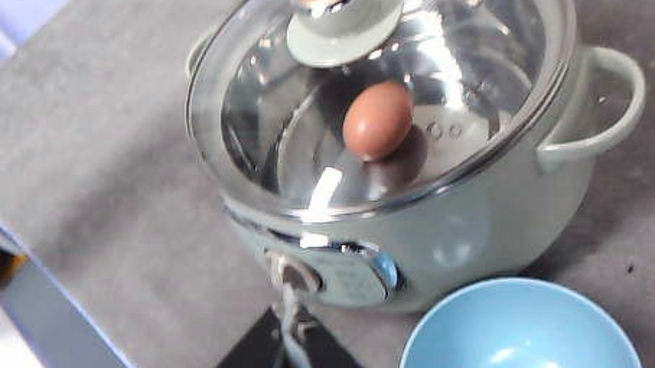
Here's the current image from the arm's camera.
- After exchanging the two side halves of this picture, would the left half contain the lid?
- yes
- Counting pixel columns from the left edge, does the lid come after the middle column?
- yes
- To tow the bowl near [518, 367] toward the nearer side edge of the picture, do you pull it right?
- yes
